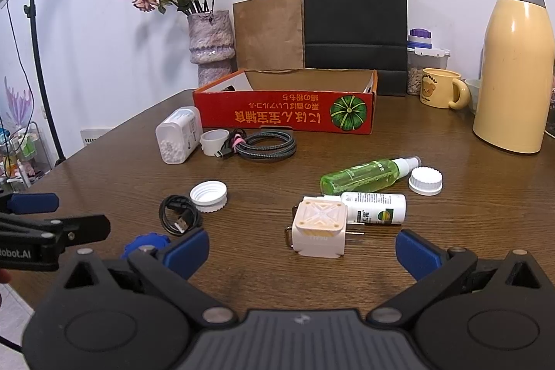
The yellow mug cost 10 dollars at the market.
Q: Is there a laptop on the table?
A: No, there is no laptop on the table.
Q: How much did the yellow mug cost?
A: The yellow mug cost 10 dollars.
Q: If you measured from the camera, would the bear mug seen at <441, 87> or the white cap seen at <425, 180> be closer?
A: white cap
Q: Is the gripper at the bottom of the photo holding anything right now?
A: No, its jaws are open and it isn't holding anything.
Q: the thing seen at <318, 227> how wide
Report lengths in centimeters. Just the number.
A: 4.2
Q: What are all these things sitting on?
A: A dark brown wooden table
